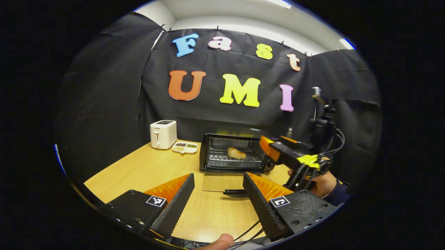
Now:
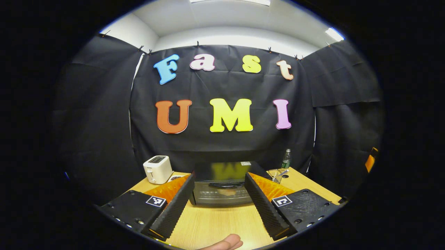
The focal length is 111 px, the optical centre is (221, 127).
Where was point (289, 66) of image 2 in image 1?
[297, 60]
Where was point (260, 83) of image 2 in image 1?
[270, 68]
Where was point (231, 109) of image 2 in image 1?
[242, 85]
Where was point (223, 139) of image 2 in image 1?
[231, 111]
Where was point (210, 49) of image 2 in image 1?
[228, 33]
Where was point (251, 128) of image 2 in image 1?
[257, 105]
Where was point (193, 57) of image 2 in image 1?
[212, 37]
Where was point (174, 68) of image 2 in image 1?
[193, 44]
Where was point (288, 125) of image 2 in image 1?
[291, 109]
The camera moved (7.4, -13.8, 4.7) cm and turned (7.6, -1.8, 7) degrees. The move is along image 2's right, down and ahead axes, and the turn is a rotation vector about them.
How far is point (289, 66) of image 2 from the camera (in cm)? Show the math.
Same point in image 1: (297, 60)
Lens distortion: too large to triangulate
Estimated depth ≈ 83.3 cm
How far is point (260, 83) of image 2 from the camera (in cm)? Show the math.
Same point in image 1: (270, 68)
Lens distortion: too large to triangulate
Estimated depth ≈ 84.1 cm
